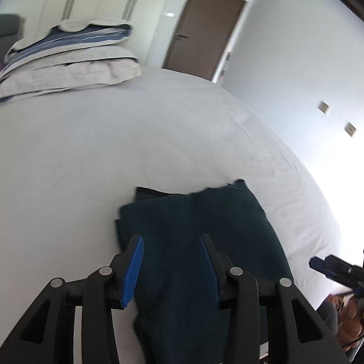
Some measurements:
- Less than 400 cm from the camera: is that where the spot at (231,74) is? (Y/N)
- Y
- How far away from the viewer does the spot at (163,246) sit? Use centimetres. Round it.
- 22 cm
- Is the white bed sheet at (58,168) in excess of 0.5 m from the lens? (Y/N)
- N
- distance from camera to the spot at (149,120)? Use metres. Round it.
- 0.47 m
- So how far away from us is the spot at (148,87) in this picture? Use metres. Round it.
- 0.71 m
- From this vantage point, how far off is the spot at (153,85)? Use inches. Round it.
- 30 in
